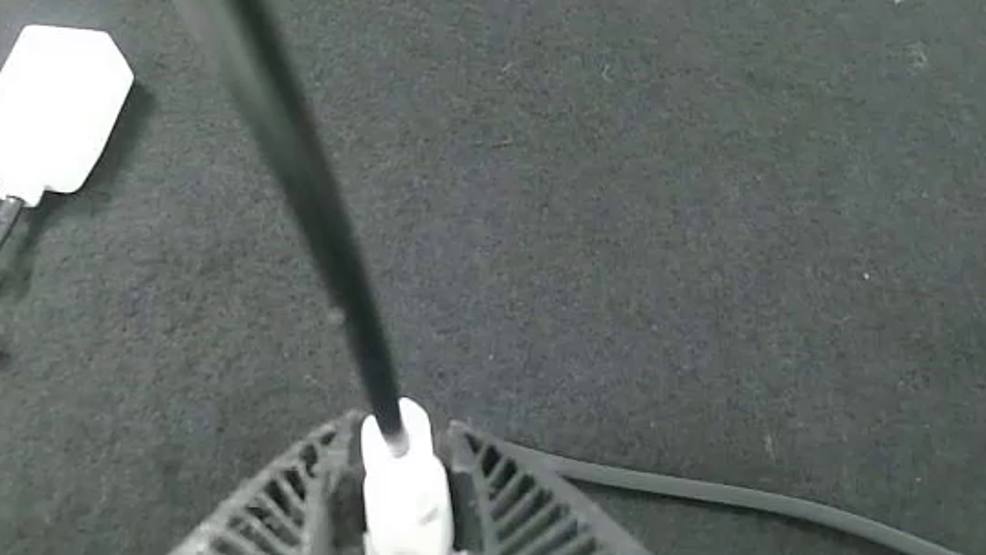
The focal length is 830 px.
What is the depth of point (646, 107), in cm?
25.8
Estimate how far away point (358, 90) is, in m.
0.264
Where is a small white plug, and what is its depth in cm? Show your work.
Location: (409, 550)
Edges: (368, 525), (451, 513)
Size in pixels = √((451 − 368)² + (525 − 513)²) = 84 px
Actual size ≈ 1.2 cm
Depth = focal length × actual size ÷ size in pixels = 830 × 1.2 ÷ 84 = 11.9 cm
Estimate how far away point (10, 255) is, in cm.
24.1
